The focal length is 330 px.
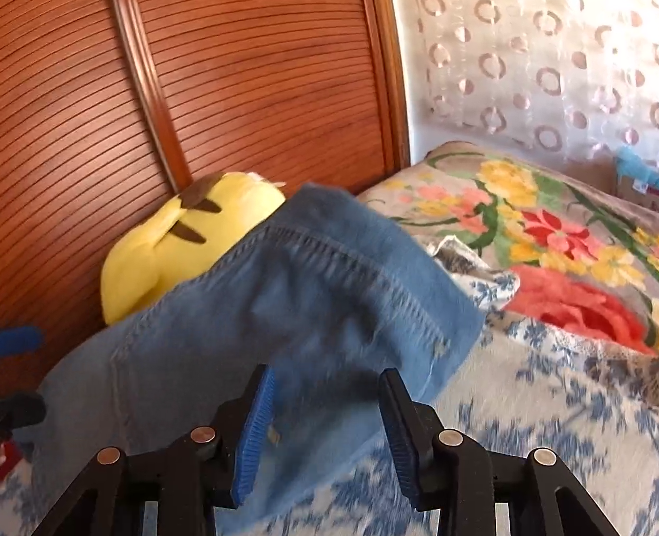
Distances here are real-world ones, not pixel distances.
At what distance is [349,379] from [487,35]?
1865 mm

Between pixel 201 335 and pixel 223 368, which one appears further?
pixel 201 335

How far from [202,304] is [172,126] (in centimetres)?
52.2

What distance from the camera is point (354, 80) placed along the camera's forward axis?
0.840 metres

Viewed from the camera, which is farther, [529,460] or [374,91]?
[374,91]

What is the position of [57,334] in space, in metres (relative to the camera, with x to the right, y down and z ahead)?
(-0.595, 0.133, 0.514)

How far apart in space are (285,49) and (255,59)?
3.58 inches

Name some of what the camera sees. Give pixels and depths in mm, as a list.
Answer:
- bright floral blanket [587,257]: 595 mm

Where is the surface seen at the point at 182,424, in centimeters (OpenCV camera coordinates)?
(-6.8, 7.1, 12.6)

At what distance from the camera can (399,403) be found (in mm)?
91

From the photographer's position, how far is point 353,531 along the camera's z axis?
0.116 m

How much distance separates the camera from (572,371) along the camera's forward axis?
152mm

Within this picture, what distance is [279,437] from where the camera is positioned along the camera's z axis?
11.8 cm

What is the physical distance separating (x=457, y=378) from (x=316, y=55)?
2.726ft

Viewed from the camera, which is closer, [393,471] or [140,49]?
[393,471]

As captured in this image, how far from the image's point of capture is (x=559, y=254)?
621mm

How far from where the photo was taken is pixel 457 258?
0.567 metres

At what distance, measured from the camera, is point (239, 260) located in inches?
7.97
